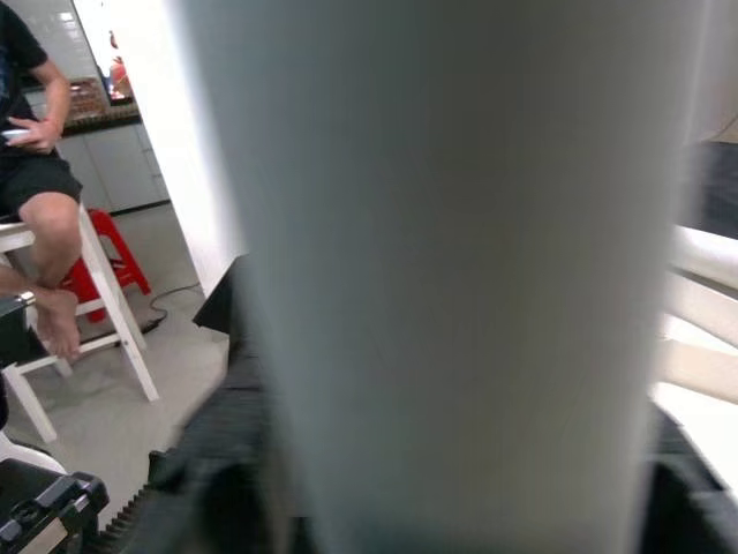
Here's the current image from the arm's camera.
the spot at pixel x=617, y=239 depth from viewpoint: 4.9cm.
measured distance the spot at pixel x=477, y=163 to the spot at pixel x=360, y=137: 1.1cm.
the spot at pixel x=477, y=163 depth estimate: 4.4cm.
depth to the spot at pixel x=360, y=137: 4.4cm.
lens-to-spot at pixel x=243, y=87 distance: 4.7cm.
